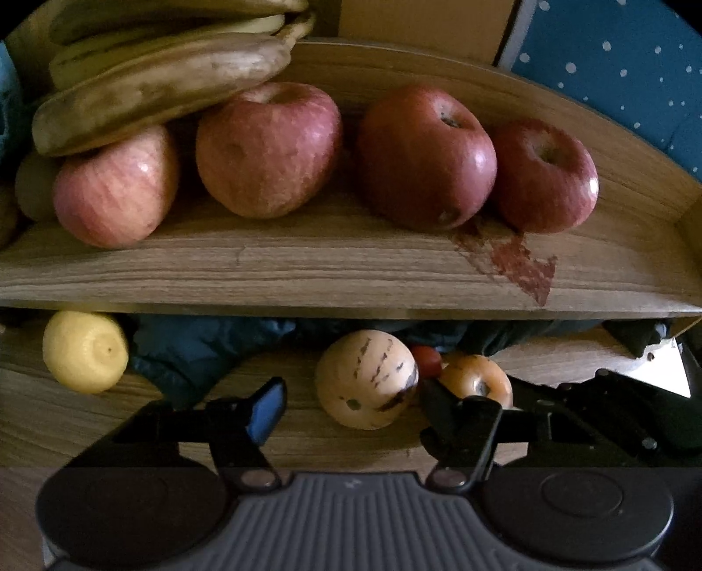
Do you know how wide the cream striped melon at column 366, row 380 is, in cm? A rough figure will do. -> 5 centimetres
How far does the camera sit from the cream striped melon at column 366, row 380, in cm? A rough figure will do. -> 14 centimetres
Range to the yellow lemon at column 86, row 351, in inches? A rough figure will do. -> 5 inches
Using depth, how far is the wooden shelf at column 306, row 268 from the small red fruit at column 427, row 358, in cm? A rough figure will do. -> 9 centimetres
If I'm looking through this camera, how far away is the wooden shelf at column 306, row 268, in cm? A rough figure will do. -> 14 centimetres
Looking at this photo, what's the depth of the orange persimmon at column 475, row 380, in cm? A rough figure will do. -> 16 centimetres
